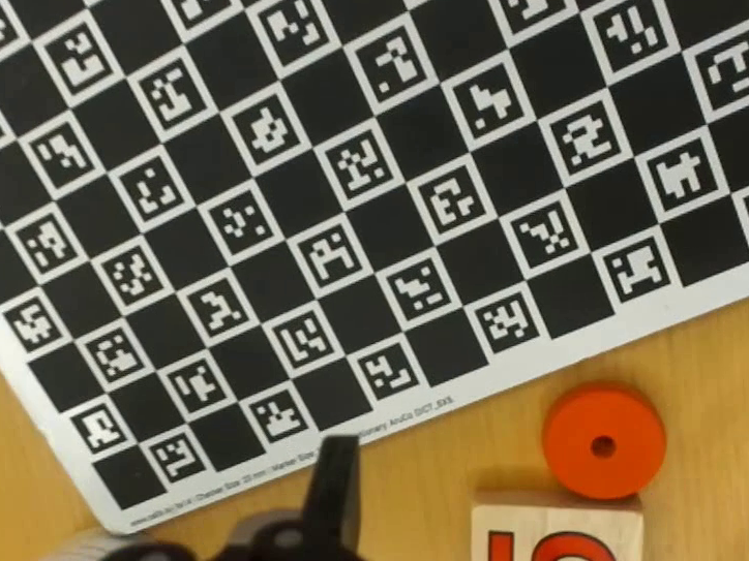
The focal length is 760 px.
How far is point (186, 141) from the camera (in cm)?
21.8
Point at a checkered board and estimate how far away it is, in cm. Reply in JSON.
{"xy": [297, 206], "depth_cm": 22.1}
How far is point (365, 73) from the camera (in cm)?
20.7
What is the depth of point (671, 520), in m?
0.24
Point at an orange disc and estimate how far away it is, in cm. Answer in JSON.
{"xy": [605, 438], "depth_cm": 23.5}
